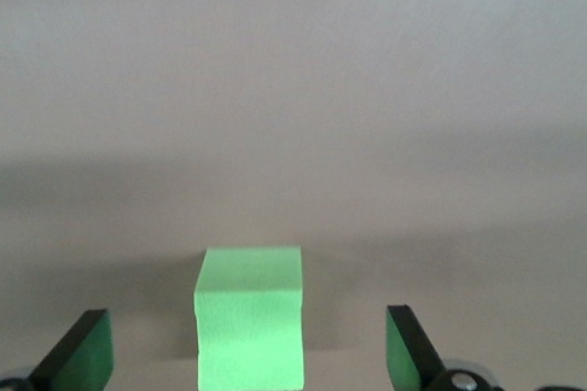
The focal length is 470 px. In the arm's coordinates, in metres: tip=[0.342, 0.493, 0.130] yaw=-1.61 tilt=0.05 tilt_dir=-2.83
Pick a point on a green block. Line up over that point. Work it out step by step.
Green block: at (248, 316)
Going straight down, the gripper lands at: (259, 205)
Gap right in the picture ≈ -0.005 m
Gap up in the picture ≈ -0.047 m
Picture right, in the arm's axes = (cos(yaw), sin(yaw)) = (cos(-1.61), sin(-1.61)) = (-0.039, -0.999)
Picture up, in the arm's axes = (-sin(yaw), cos(yaw)) = (0.999, -0.039)
Move = gap right × picture right + gap up × picture up = -0.005 × (-0.039, -0.999) + (-0.047) × (0.999, -0.039) = (-0.047, 0.007) m
Target = tip + move = (0.342, 0.493) + (-0.047, 0.007) = (0.295, 0.500) m
Length of the move = √((-0.047)² + 0.007²) = 0.048 m
Already lined up (within 0.02 m)? 0.048 ≥ 0.02, so no
